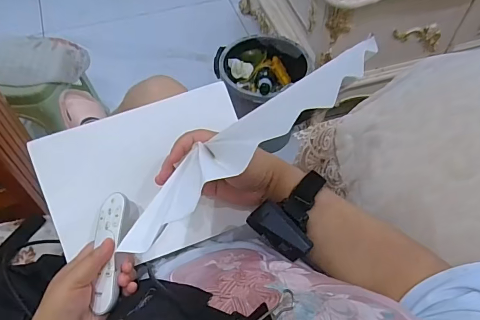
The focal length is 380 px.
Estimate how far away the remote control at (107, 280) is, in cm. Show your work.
Edges: (120, 193), (96, 315)
True size across the view ≈ 14.2 cm
Size in the image = √((120 - 96)² + (315 - 193)²) = 124 px
Distance from the camera = focal length × true size / size in the image = 380 × 14.2 / 124 = 43.5 cm
